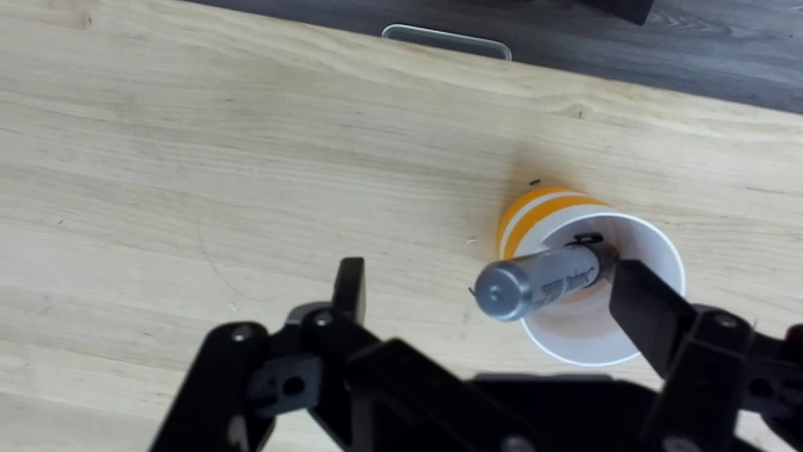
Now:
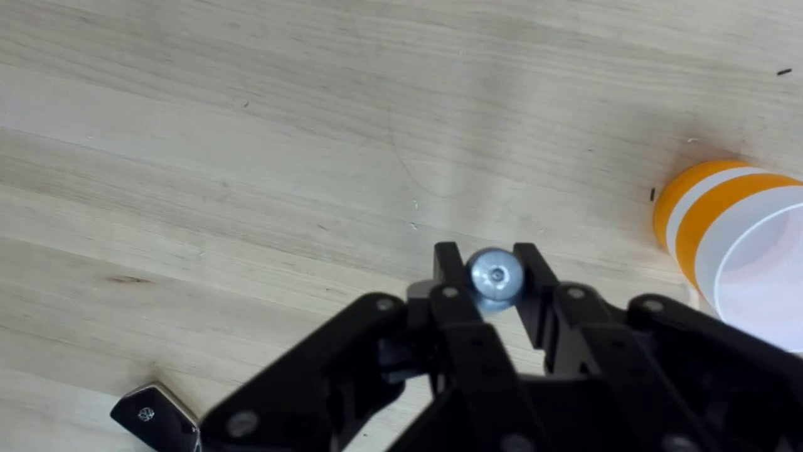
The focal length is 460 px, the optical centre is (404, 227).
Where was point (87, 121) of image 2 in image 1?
out of view
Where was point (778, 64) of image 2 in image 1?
[529, 175]
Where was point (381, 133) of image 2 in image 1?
[192, 244]
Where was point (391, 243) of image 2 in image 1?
hidden
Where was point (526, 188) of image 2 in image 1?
hidden
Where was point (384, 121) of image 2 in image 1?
[193, 233]
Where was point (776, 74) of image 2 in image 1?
[529, 183]
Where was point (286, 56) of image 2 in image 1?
[94, 177]
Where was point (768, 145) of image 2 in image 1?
hidden
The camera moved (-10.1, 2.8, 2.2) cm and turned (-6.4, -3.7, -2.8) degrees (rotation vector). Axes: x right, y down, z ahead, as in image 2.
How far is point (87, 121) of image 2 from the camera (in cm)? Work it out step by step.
In image 1: out of view, so can't triangulate
Depth ≈ 29.7 cm
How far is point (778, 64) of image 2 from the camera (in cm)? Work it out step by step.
In image 1: (529, 175)
Lens distortion: small
Without the rotation = (529, 175) rotated by (6.4, 3.7, 2.8) degrees = (568, 128)
Disparity in x = 568 - 778 = -210 px
Pixels from centre = 568 - 404 = 164 px
Depth = (focal length × move right - pixels from centre × move ahead) / disparity = (460 × (-10.1) - 164 × 2.2) / (-210) = (-4646 - 360.8) / (-210) = -5006.8 / (-210) = 23.8 cm
